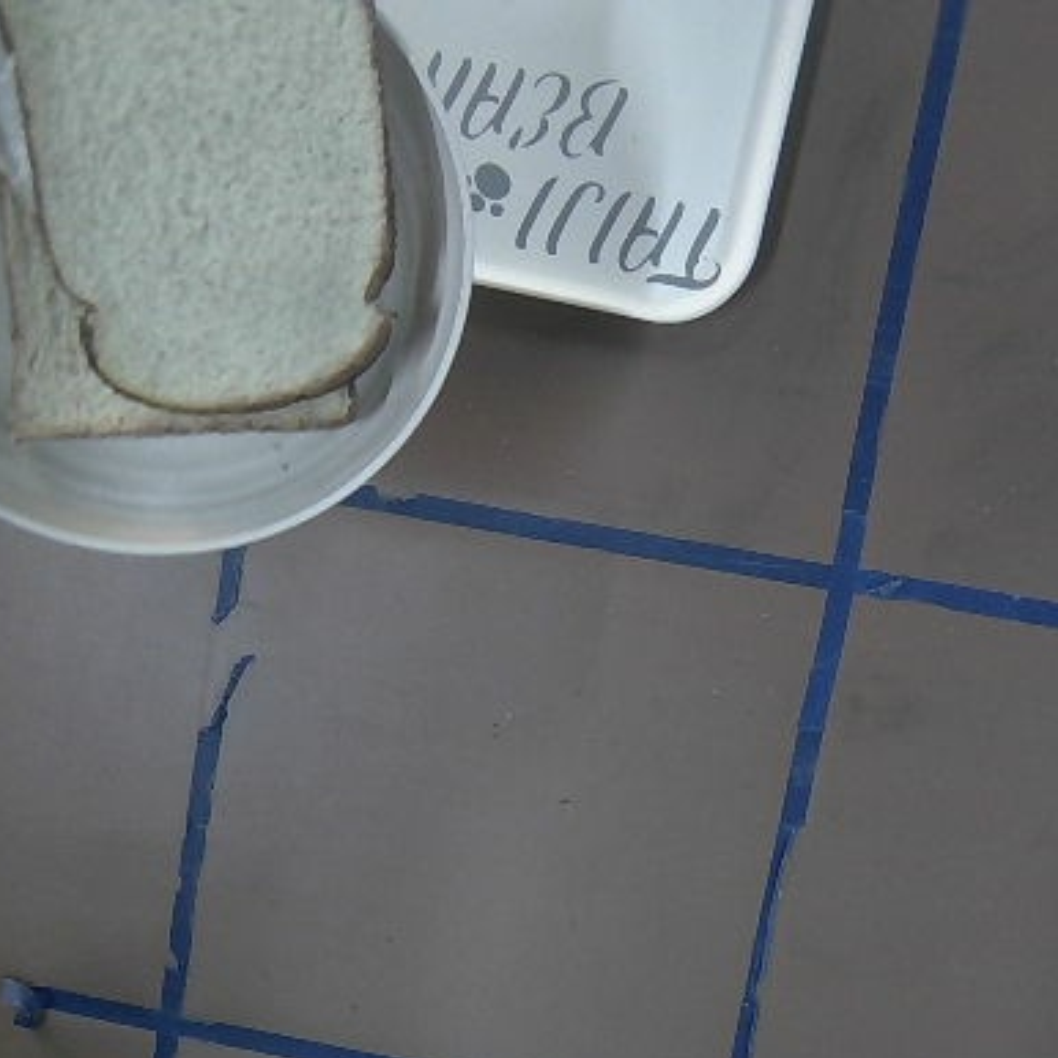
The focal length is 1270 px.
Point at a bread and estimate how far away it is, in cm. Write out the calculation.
Position in the image: (206, 135)
Endpoints: (7, 217), (390, 206)
Apparent size = √((390 − 7)² + (217 − 206)²) = 383 px
Actual size ≈ 11.4 cm
Distance = focal length × actual size / apparent size = 1270 × 11.4 / 383 = 37.8 cm
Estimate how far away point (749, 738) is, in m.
0.518
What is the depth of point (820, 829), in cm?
52.0
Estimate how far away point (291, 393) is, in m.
0.373
